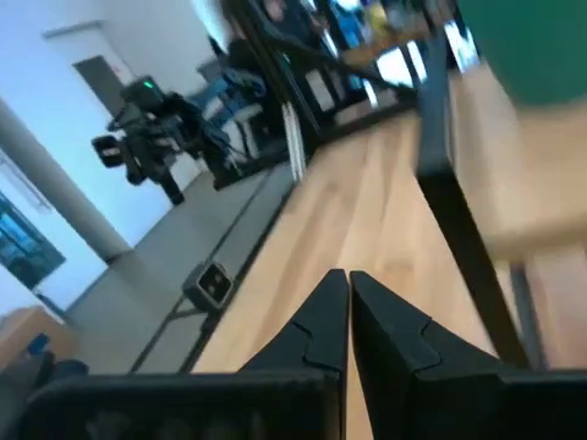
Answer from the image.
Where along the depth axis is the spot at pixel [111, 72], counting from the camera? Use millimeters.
4273 mm
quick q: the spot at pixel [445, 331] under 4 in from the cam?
yes
